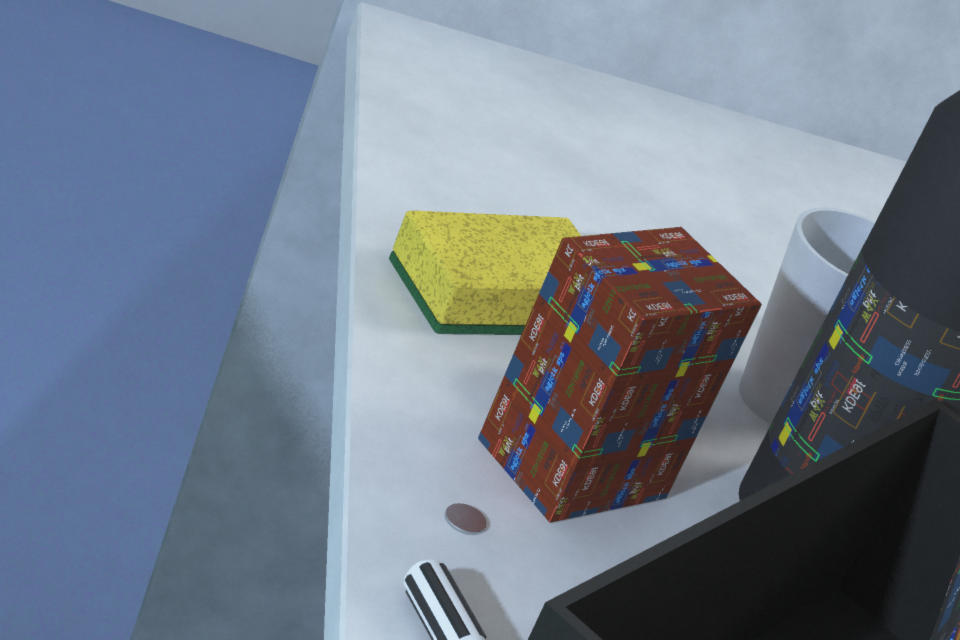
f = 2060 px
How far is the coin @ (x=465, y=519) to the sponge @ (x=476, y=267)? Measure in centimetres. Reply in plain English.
Estimated: 17.9 cm.
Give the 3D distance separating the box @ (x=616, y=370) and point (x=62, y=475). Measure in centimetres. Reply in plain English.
Roughly 151.2 cm in a straight line.
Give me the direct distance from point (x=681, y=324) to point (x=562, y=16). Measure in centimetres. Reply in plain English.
Approximately 51.5 cm.
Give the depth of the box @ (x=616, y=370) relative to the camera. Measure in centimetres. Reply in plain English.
It's roughly 95.4 cm from the lens.
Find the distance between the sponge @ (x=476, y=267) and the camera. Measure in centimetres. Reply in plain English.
Depth: 110.9 cm.
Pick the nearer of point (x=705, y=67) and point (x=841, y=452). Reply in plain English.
That's point (x=841, y=452).
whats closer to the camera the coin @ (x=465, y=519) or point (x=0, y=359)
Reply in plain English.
The nearer one is the coin @ (x=465, y=519).
